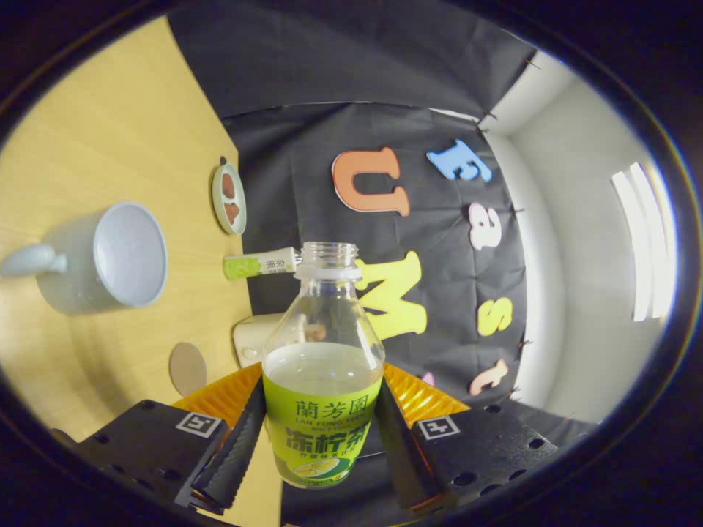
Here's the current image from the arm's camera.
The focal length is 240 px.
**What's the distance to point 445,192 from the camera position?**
94.9 centimetres

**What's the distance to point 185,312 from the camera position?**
32.7 centimetres

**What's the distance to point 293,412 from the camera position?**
9.0 centimetres

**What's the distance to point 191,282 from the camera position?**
37.0 centimetres

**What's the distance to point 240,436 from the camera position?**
6.0 centimetres

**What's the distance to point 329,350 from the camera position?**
10.1 centimetres

